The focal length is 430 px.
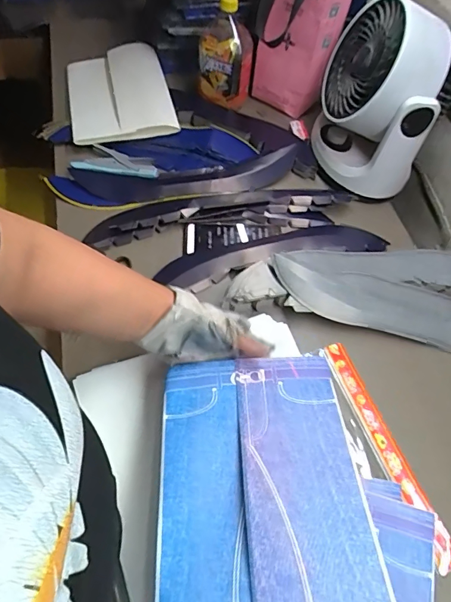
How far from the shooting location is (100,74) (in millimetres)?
910

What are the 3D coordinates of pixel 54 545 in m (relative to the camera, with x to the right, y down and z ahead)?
(-0.075, 0.107, 0.187)

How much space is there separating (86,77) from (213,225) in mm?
486

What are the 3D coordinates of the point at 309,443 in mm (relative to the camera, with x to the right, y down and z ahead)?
(89, 150, 446)

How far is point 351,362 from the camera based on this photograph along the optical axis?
62.5 cm

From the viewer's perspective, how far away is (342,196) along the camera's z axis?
30.67 inches

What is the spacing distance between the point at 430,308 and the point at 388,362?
11.5 cm

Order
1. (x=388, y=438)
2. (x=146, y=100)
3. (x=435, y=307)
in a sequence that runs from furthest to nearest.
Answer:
(x=146, y=100)
(x=435, y=307)
(x=388, y=438)

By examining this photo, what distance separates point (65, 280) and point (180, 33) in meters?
0.747

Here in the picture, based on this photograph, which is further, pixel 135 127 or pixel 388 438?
pixel 135 127

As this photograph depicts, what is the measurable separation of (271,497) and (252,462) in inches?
1.63

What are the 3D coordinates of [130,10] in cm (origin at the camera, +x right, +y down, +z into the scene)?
(-22.7, -69.5, 102.5)

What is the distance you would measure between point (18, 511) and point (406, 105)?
706mm

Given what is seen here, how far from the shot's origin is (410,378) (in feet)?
2.093

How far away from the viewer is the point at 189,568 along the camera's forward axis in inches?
14.69

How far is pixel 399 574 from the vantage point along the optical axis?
0.456 meters

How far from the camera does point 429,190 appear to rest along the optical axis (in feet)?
2.780

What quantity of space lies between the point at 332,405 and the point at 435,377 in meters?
0.243

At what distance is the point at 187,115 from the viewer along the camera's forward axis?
2.827ft

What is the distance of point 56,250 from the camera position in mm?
386

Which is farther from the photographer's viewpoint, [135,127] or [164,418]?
[135,127]

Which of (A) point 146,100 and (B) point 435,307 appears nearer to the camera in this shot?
(B) point 435,307

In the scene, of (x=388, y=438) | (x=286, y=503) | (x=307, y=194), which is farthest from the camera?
(x=307, y=194)
